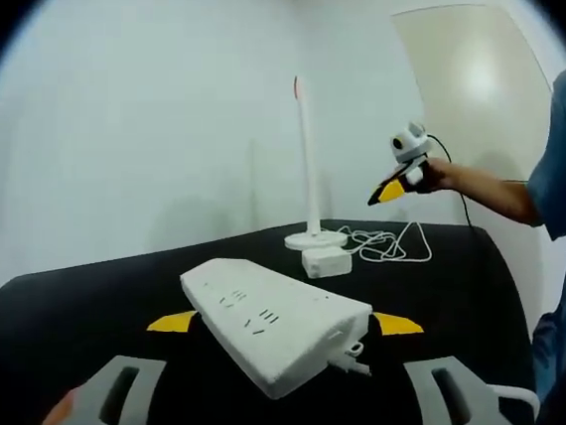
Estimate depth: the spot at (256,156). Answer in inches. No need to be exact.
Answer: 29 in
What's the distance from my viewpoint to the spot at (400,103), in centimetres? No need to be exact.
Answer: 61 cm
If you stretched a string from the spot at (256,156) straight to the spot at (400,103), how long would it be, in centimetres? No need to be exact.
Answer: 57 cm
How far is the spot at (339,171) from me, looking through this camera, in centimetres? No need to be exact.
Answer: 86 cm
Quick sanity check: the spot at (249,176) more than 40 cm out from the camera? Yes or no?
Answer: yes
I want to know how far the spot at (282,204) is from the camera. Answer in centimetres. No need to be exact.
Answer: 81 cm
